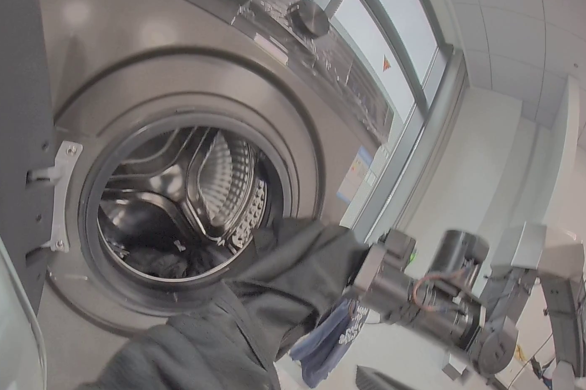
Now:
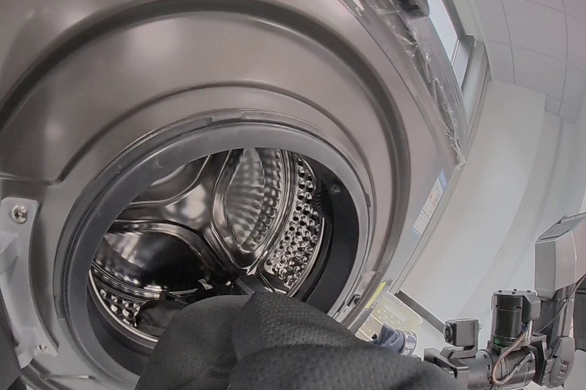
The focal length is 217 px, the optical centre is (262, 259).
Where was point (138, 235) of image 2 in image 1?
[126, 204]
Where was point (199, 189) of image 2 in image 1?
[177, 168]
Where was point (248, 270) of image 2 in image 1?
[218, 241]
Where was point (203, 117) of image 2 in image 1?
[172, 109]
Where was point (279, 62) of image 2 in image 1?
[214, 80]
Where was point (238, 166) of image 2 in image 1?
[209, 152]
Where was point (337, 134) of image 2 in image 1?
[255, 120]
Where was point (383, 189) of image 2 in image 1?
[304, 162]
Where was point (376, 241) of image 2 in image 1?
[303, 201]
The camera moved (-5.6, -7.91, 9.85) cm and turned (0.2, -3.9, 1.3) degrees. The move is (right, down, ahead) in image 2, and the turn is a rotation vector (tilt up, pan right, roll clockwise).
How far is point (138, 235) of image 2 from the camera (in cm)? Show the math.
Same point in image 1: (126, 204)
Lens distortion: too large to triangulate
Depth by eye ≈ 39.7 cm
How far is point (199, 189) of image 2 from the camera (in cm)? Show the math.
Same point in image 1: (177, 168)
Lens distortion: too large to triangulate
Depth by eye ≈ 39.5 cm
